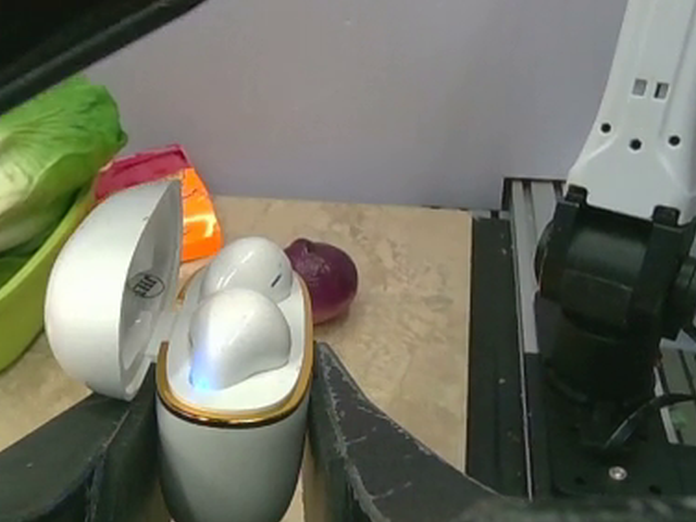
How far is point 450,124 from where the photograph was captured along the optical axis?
728mm

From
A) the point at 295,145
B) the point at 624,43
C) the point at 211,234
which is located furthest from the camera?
the point at 295,145

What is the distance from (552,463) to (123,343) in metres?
0.40

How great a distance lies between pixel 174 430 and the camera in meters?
0.10

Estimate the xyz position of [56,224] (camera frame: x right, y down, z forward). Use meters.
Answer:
(-0.241, -0.030, 0.576)

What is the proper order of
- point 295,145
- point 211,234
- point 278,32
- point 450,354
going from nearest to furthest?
point 450,354 → point 211,234 → point 278,32 → point 295,145

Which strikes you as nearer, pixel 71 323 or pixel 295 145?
pixel 71 323

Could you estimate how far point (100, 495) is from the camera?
0.07m

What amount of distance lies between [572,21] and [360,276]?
0.30 meters

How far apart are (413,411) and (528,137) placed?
0.34m

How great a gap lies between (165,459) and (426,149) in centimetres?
66.8

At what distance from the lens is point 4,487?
0.233 ft

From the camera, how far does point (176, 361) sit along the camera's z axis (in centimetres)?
10.9

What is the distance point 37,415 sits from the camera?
493mm

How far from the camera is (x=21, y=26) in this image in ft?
0.33

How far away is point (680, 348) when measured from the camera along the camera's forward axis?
0.54 metres

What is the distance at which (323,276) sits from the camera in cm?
54.7

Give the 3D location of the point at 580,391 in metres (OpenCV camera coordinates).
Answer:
(0.149, 0.084, 0.486)

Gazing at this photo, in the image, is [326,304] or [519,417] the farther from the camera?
[326,304]

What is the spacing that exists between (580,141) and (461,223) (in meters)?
0.14

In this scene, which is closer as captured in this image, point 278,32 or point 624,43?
point 624,43

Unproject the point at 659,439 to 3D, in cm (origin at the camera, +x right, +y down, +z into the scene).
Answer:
(19.2, 11.1, 46.9)

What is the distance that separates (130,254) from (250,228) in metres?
0.60
